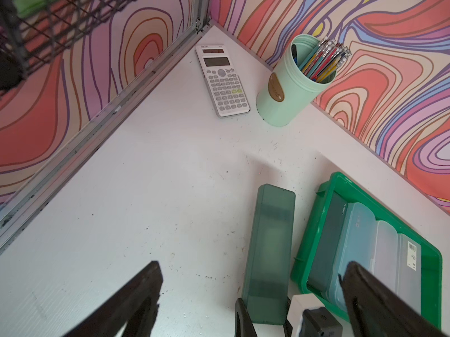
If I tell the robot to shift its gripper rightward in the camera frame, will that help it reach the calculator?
no
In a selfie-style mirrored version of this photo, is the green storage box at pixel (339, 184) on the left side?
yes
